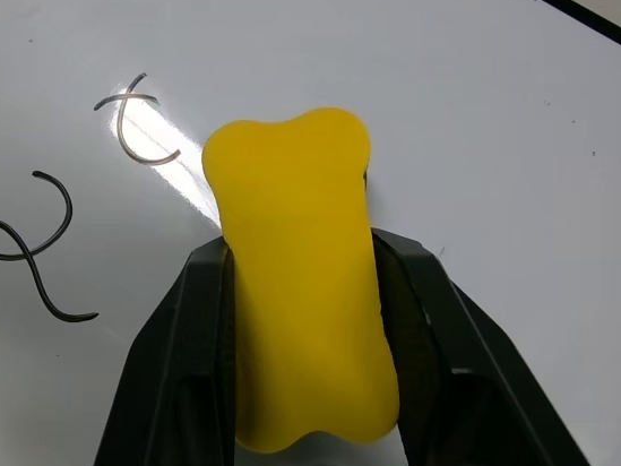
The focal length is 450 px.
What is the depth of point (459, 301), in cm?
6.9
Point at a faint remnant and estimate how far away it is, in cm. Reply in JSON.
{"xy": [121, 128], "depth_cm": 12.7}
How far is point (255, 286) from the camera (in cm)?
8.3
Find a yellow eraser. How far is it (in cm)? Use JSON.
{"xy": [303, 278], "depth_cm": 8.3}
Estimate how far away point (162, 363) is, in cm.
6.2
